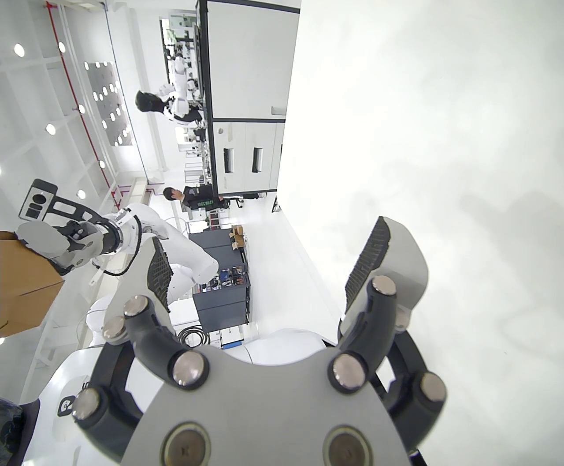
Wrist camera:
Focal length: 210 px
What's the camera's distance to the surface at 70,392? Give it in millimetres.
329 millimetres
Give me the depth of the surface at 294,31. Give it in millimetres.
680 millimetres
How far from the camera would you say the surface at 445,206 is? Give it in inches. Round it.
9 inches
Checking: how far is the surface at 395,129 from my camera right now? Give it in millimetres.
286 millimetres
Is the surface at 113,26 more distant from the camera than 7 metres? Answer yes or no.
No
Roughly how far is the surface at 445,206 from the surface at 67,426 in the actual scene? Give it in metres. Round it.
0.63 metres
